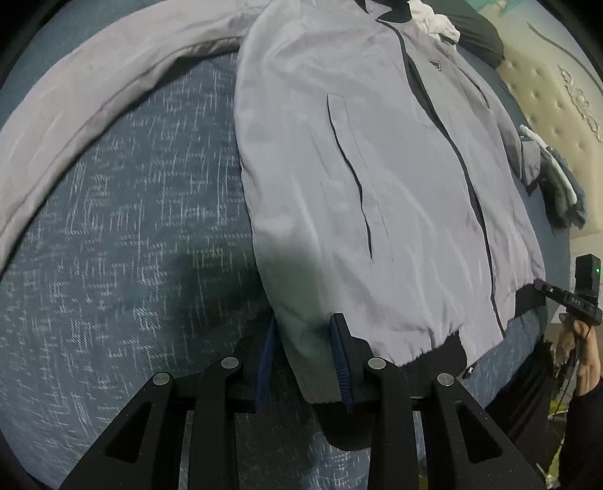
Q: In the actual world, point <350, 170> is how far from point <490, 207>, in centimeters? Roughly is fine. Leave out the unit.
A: 21
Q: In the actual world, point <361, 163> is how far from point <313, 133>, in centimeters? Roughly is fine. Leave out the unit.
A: 4
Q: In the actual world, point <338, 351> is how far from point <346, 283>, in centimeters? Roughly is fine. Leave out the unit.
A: 5
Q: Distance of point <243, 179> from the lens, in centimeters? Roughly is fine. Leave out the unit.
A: 12
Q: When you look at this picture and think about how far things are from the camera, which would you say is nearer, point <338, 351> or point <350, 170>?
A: point <338, 351>
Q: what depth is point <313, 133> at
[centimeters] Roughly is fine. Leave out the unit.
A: 14
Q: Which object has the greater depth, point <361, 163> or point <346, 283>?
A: point <361, 163>
